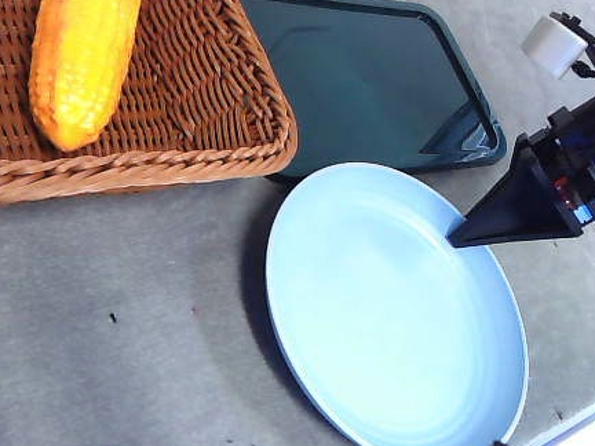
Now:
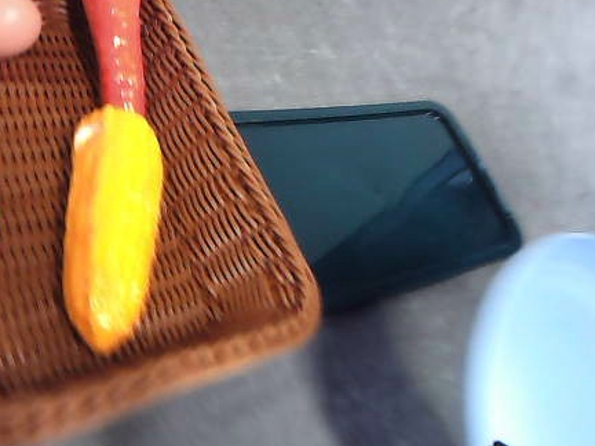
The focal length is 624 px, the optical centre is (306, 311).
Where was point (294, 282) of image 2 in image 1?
[272, 117]
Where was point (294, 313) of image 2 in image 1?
[271, 143]
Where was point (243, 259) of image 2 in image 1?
[219, 94]
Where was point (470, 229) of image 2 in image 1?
[455, 129]
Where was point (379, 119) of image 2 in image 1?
[369, 13]
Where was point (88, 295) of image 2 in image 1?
[54, 87]
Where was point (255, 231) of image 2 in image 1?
[234, 65]
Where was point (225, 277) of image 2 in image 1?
[200, 115]
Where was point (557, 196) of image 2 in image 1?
[543, 117]
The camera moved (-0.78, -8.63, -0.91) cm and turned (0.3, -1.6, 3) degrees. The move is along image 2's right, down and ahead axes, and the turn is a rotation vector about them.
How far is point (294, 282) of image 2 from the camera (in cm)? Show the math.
Same point in image 1: (272, 117)
Lens distortion: small
Corrected for the turn = (272, 117) rotated by (-0.3, 1.6, -3) degrees = (280, 122)
Disparity in y = 122 − 282 = -160 px
Pixels from centre = 122 − 311 = -189 px
Depth = (focal length × move down − pixels from centre × move ahead) / disparity = (624 × (-8.63) − (-189) × (-0.91)) / (-160) = (-5385.12 − 171.99) / (-160) = -5557.11 / (-160) = 34.7 cm
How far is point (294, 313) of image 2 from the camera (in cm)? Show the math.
Same point in image 1: (271, 143)
Lens distortion: small
Corrected for the turn = (271, 143) rotated by (-0.3, 1.6, -3) degrees = (280, 148)
Disparity in y = 148 − 313 = -165 px
Pixels from centre = 148 − 311 = -163 px
Depth = (focal length × move down − pixels from centre × move ahead) / disparity = (624 × (-8.63) − (-163) × (-0.91)) / (-165) = (-5385.12 − 148.33) / (-165) = -5533.45 / (-165) = 33.5 cm
